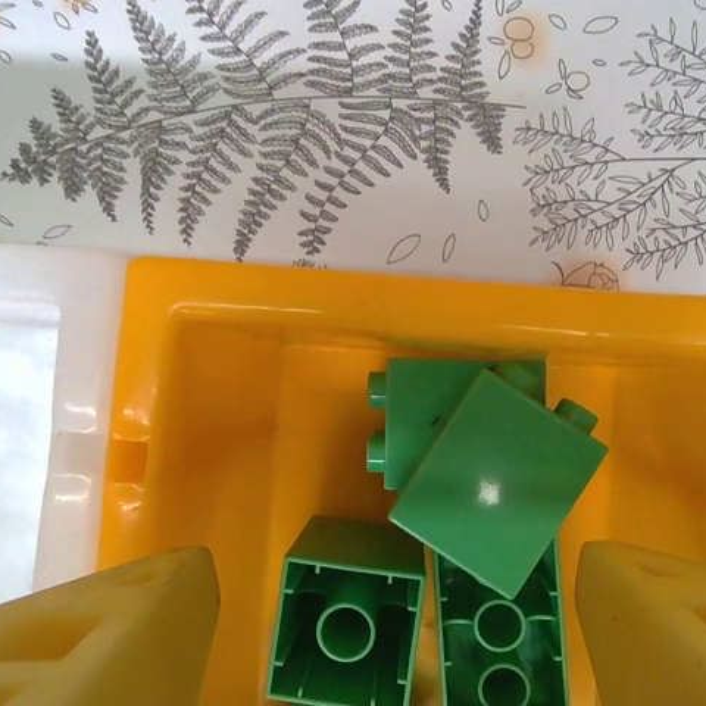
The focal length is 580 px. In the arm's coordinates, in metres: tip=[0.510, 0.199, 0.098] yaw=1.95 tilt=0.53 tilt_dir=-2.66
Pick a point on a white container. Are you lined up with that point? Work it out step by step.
White container: at (0, 521)
Where the gripper would land: (403, 533)
Offset right in the image: about -0.127 m
Offset up in the image: about -0.006 m (as if seen from straight overhead; perspective puts the point's pixel above the landing spot)
Image right, in the arm's axes = (cos(yaw), sin(yaw)) = (cos(1.95), sin(1.95)) = (-0.370, 0.929)
Image up, in the arm's axes = (-sin(yaw), cos(yaw)) = (-0.929, -0.370)
Move = offset right * image right + offset up * image up = -0.127 * (-0.370, 0.929) + (-0.006) * (-0.929, -0.370) = (0.053, -0.116) m
Target = tip + move = (0.510, 0.199) + (0.053, -0.116) = (0.563, 0.083) m
Length of the move = sqrt(0.053^2 + (-0.116)^2) = 0.128 m
Lined up (within 0.02 m)? 0.128 >= 0.02, so no
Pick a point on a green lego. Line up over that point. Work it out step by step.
Green lego: at (508, 466)
Where the gripper would land: (403, 533)
Offset right in the image: about 0.022 m
Offset up in the image: about 0.014 m
Image right, in the arm's axes = (cos(yaw), sin(yaw)) = (cos(1.95), sin(1.95)) = (-0.370, 0.929)
Image up, in the arm's axes = (-sin(yaw), cos(yaw)) = (-0.929, -0.370)
Move = offset right * image right + offset up * image up = 0.022 * (-0.370, 0.929) + 0.014 * (-0.929, -0.370) = (-0.021, 0.015) m
Target = tip + move = (0.510, 0.199) + (-0.021, 0.015) = (0.489, 0.214) m
Length of the move = sqrt((-0.021)^2 + 0.015^2) = 0.026 m
Already lined up (within 0.02 m)? 0.026 >= 0.02, so no
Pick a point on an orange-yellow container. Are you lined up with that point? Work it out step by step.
Orange-yellow container: at (243, 419)
Where the gripper would land: (403, 533)
Offset right in the image: about -0.038 m
Offset up in the image: about 0.025 m
Image right, in the arm's axes = (cos(yaw), sin(yaw)) = (cos(1.95), sin(1.95)) = (-0.370, 0.929)
Image up, in the arm's axes = (-sin(yaw), cos(yaw)) = (-0.929, -0.370)
Move = offset right * image right + offset up * image up = -0.038 * (-0.370, 0.929) + 0.025 * (-0.929, -0.370) = (-0.009, -0.045) m
Target = tip + move = (0.510, 0.199) + (-0.009, -0.045) = (0.501, 0.154) m
Length of the move = sqrt((-0.009)^2 + (-0.045)^2) = 0.046 m
Lined up (within 0.02 m)? 0.046 >= 0.02, so no
